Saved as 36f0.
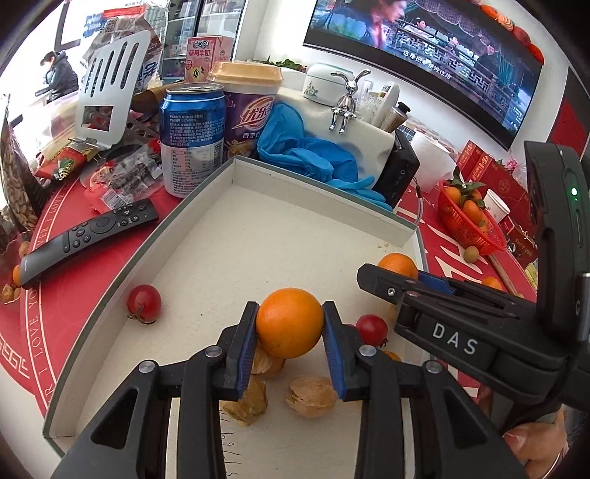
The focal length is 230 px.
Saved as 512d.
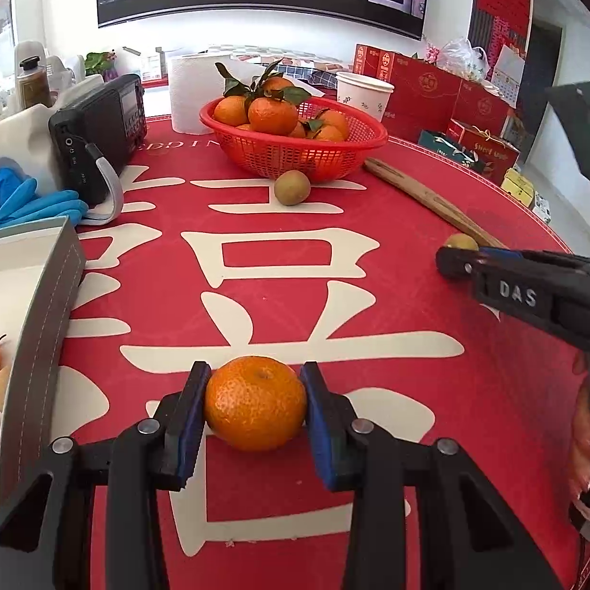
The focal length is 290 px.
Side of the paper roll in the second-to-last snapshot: right.
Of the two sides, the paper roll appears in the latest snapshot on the left.
